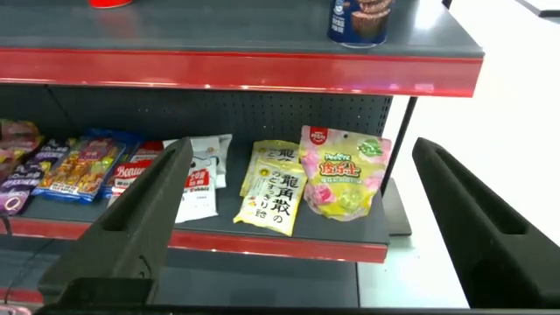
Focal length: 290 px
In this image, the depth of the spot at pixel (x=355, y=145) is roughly 0.547 metres.
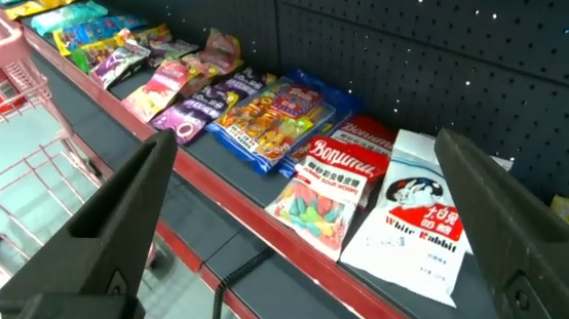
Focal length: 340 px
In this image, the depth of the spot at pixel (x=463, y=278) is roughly 0.424 metres.
